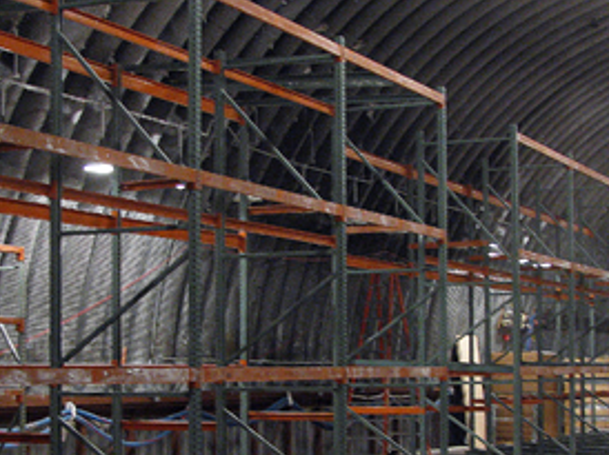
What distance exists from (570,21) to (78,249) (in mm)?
11745

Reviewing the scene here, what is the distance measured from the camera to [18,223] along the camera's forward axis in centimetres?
1262

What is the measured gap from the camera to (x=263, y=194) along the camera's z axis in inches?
386

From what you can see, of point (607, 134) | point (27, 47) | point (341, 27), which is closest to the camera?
point (27, 47)

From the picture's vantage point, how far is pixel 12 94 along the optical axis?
12.1m

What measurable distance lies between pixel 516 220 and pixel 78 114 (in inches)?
218

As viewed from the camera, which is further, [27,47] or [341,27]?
[341,27]

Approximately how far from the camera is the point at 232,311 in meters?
17.1

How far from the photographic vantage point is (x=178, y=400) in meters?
14.5

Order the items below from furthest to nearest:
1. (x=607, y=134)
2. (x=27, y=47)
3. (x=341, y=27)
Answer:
(x=607, y=134) → (x=341, y=27) → (x=27, y=47)

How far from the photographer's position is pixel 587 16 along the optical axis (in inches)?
857

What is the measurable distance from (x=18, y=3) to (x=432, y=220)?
42.9 feet

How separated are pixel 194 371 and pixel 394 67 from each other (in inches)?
403

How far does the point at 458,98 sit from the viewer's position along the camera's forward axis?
20.8 metres

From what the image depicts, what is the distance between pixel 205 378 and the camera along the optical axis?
909 cm

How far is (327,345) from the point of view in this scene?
19409 millimetres

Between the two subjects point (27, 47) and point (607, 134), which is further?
point (607, 134)

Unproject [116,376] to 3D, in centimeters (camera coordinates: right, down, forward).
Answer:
(-138, 110, 822)

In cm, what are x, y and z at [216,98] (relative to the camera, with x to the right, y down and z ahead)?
(-82, -119, 1070)

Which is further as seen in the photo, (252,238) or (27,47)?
(252,238)

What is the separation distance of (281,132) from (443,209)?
11.9 feet

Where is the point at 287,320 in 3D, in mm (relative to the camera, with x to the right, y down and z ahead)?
(-272, 1520, 18305)

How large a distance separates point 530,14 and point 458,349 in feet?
22.5
